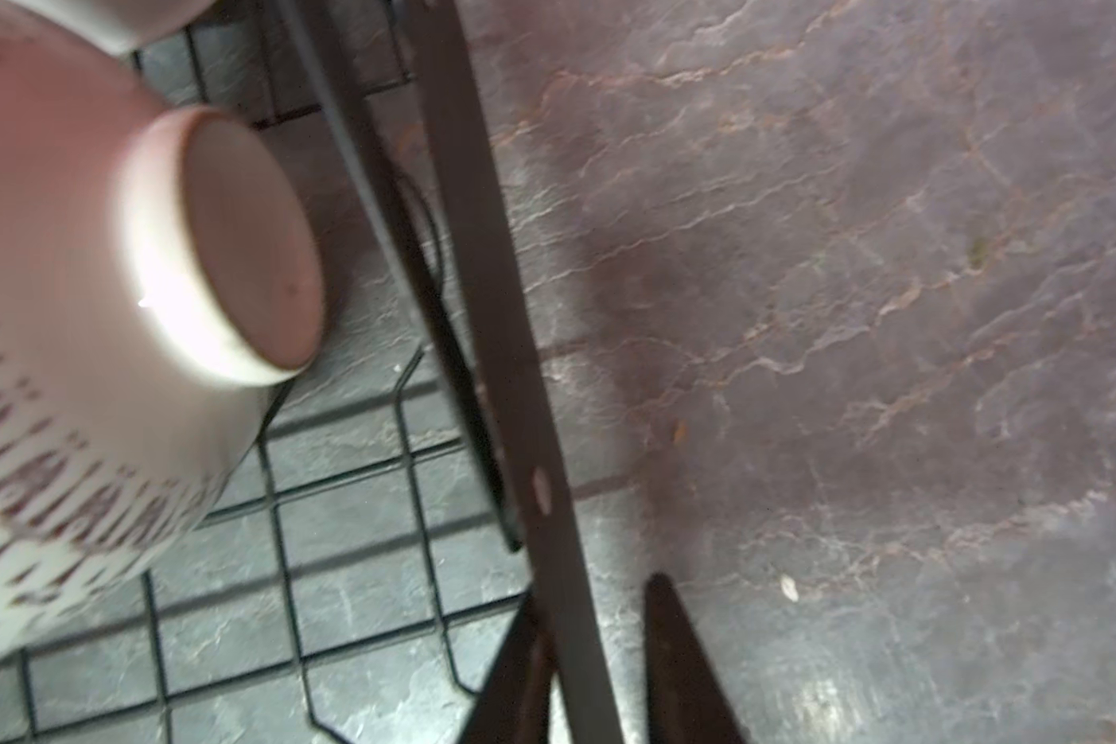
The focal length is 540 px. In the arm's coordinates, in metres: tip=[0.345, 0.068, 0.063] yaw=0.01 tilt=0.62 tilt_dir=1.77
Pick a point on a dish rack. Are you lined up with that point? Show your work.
Dish rack: at (5, 741)
Spot straight below the gripper: (586, 611)
Offset right in the image: about -0.176 m
Offset up in the image: about -0.057 m
Image right, in the arm's axes = (cos(yaw), sin(yaw)) = (cos(0.01), sin(0.01)) = (1.000, 0.010)
Image up, in the arm's axes = (-sin(yaw), cos(yaw)) = (-0.010, 1.000)
Move = offset right * image right + offset up * image up = -0.176 * (1.000, 0.010) + (-0.057) * (-0.010, 1.000) = (-0.175, -0.059) m
Goal = tip + move = (0.345, 0.068) + (-0.175, -0.059) = (0.170, 0.009) m
Distance to move = sqrt((-0.175)^2 + (-0.059)^2) = 0.185 m
Lined up (within 0.02 m)? 0.185 >= 0.02, so no
